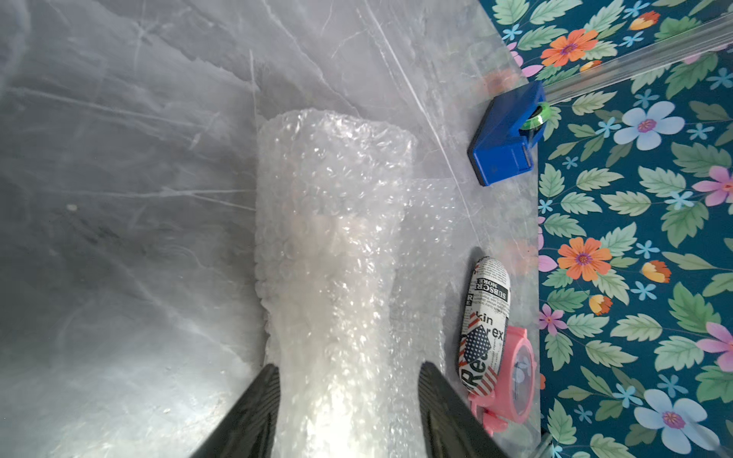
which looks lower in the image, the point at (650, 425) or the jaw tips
The point at (650, 425).
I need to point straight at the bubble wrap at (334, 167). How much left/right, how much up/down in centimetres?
Left 1.1 cm, up 5.4 cm.
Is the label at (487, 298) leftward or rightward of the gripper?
Right.
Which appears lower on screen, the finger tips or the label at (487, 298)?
The finger tips.
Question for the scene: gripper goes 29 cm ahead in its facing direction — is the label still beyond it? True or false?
False.
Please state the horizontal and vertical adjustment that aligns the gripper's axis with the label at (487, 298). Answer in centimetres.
Right 16.6 cm, down 12.7 cm.
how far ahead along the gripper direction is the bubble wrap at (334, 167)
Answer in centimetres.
7.5 cm.
